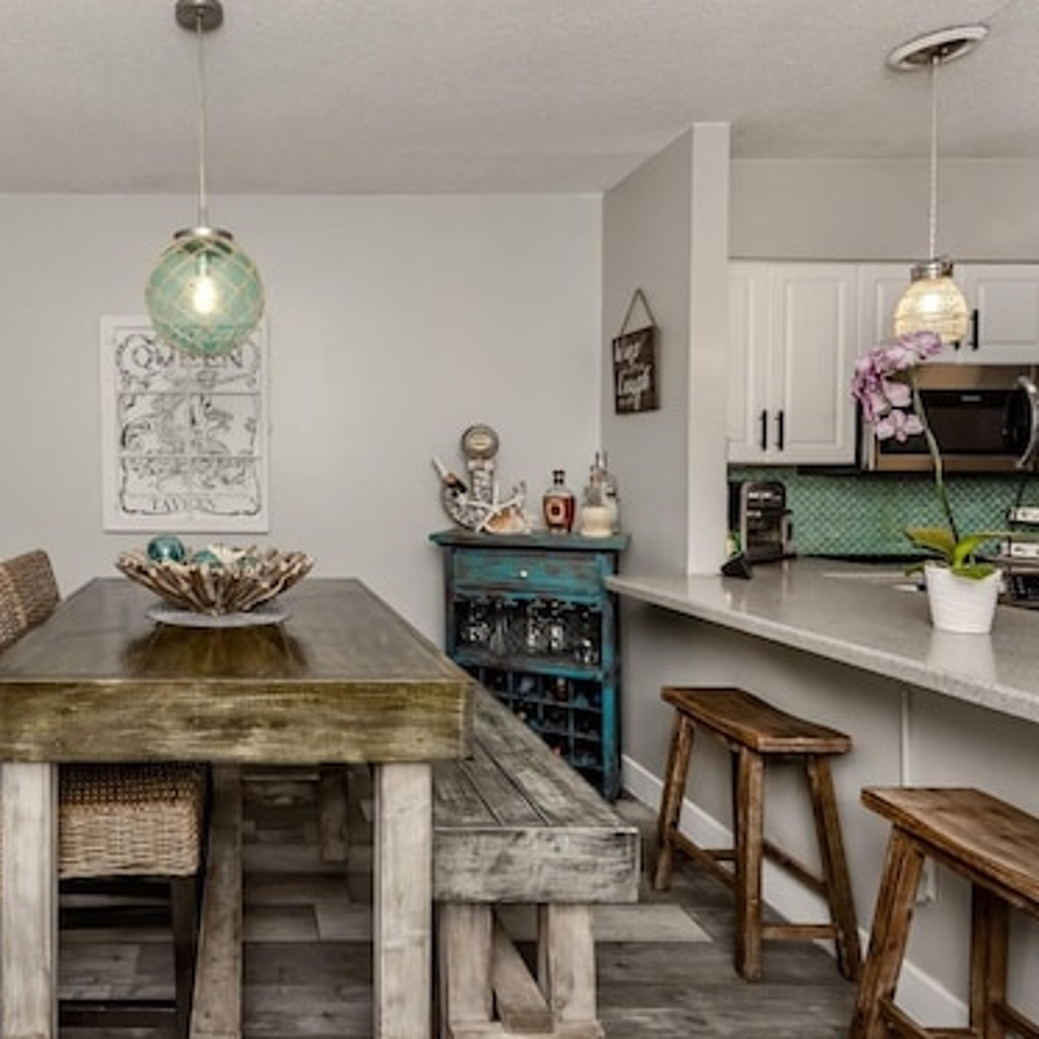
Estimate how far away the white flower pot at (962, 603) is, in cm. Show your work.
Opposite edges: (923, 585), (1002, 585)
Actual span ≈ 16.4 cm
Span in pixels = 1002 − 923 = 79 px
Focal length ≈ 1160 px
Distance = focal length × actual span / span in pixels = 1160 × 16.4 / 79 = 240.8 cm
